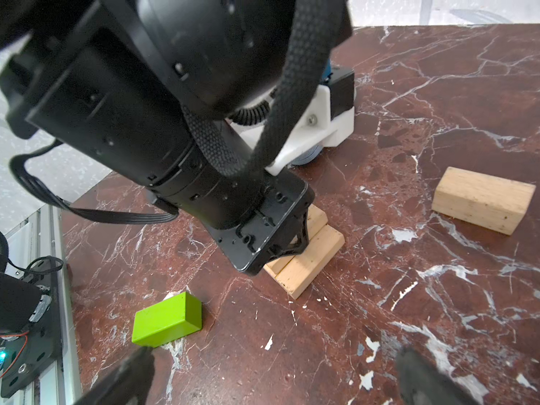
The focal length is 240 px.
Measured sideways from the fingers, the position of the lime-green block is 10 centimeters left.
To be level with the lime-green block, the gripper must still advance 11 centimeters.
